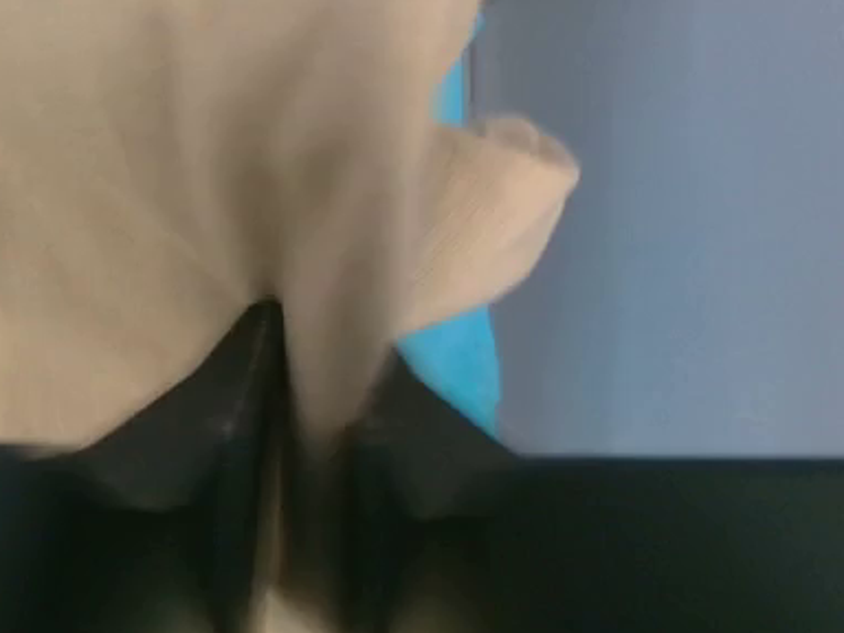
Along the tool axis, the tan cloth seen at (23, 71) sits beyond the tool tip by 3.7 centimeters.
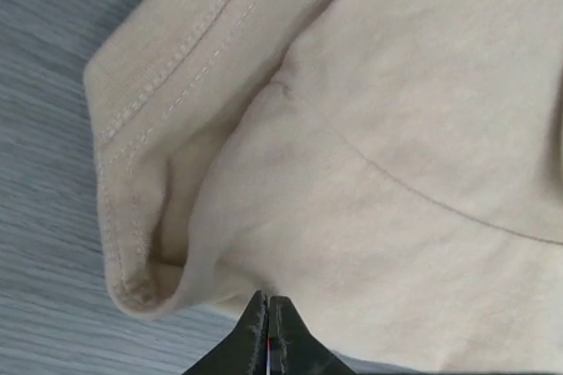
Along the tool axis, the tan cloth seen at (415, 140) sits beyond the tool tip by 5.6 centimeters.
